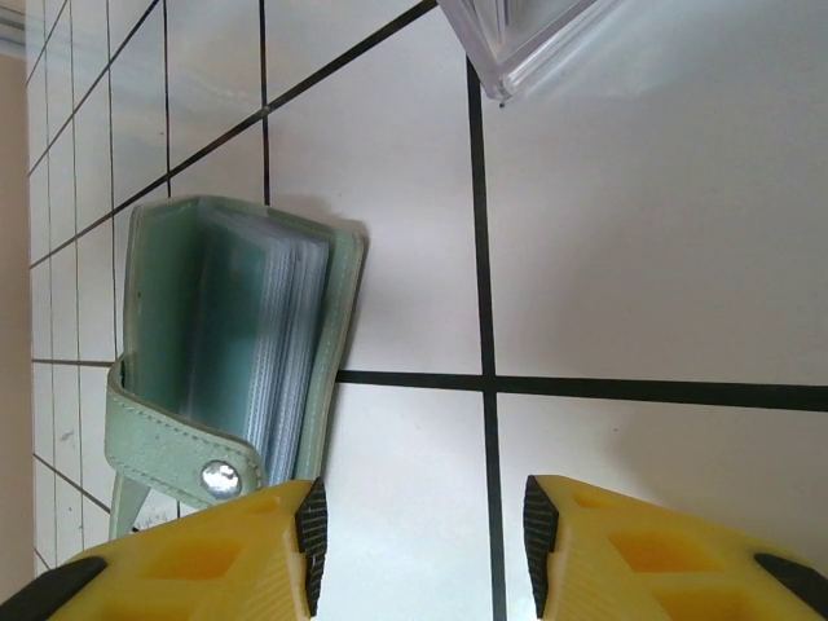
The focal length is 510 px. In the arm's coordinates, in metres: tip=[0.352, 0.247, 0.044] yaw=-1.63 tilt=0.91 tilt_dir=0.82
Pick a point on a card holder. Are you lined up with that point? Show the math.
Card holder: at (211, 259)
Spot straight below the gripper: (525, 472)
Offset right in the picture ≈ -0.083 m
Offset up in the picture ≈ 0.056 m
Picture right, in the arm's axes = (cos(yaw), sin(yaw)) = (cos(-1.63), sin(-1.63)) = (-0.059, -0.998)
Picture up, in the arm's axes = (-sin(yaw), cos(yaw)) = (0.998, -0.059)
Move = offset right × picture right + offset up × picture up = -0.083 × (-0.059, -0.998) + 0.056 × (0.998, -0.059) = (0.061, 0.080) m
New position = tip + move = (0.352, 0.247) + (0.061, 0.080) = (0.413, 0.327) m
Distance to move = √(0.061² + 0.080²) = 0.101 m
Lined up (within 0.02 m)? 0.101 ≥ 0.02, so no
